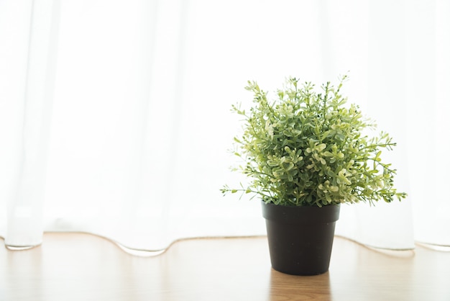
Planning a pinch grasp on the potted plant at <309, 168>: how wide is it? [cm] 23 centimetres
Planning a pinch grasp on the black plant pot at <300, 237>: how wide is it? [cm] 10 centimetres
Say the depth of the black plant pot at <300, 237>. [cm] 82 centimetres
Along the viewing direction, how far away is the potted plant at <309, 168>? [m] 0.80 metres
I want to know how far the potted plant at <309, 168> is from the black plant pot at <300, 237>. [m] 0.09 metres
